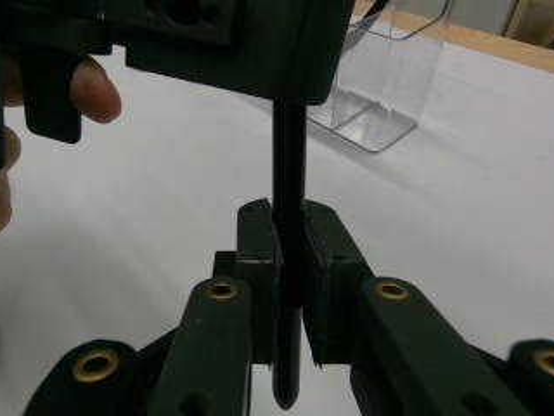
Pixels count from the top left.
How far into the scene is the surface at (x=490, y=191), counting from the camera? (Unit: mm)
Close to 257 mm.

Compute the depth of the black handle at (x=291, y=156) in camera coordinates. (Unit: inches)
It's 3.0 in away.

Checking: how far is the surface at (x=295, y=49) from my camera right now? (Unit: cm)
The camera is 6.8 cm from the surface at (x=295, y=49).

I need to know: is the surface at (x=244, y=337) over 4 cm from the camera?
Yes

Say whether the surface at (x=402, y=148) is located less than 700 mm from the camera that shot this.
Yes

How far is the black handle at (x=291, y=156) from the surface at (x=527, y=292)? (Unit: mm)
I get 191 mm.

